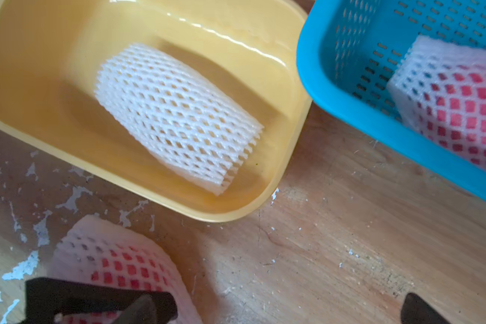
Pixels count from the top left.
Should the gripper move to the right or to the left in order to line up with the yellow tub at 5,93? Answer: left
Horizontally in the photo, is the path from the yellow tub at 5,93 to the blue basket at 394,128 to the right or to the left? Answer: right
